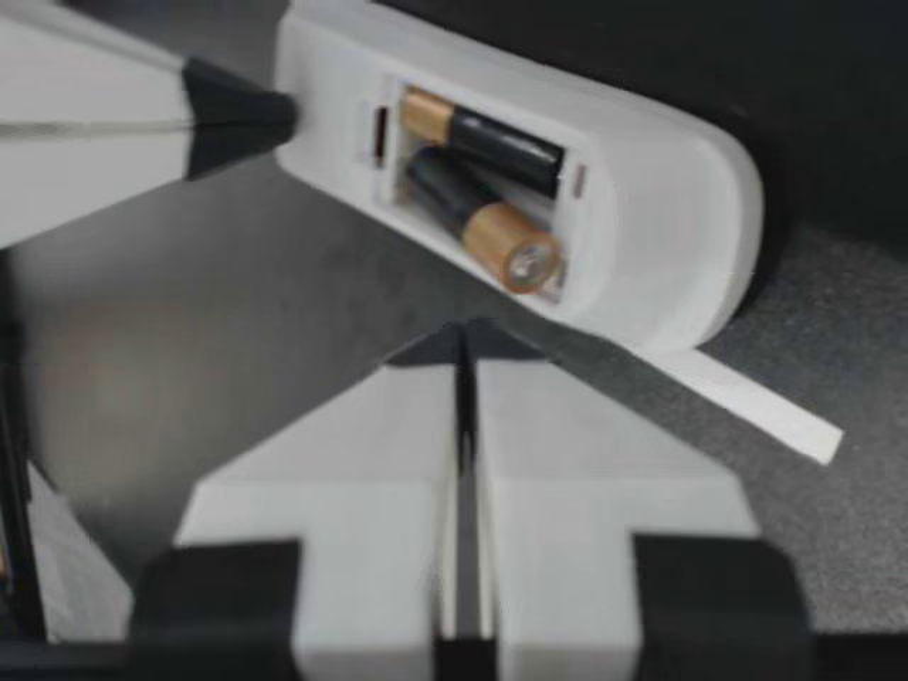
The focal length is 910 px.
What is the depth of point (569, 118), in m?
0.174
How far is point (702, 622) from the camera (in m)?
0.056
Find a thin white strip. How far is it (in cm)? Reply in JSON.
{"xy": [799, 429], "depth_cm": 18.1}
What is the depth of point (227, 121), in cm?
21.8
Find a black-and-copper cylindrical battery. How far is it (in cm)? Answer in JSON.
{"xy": [521, 254], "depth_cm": 17.9}
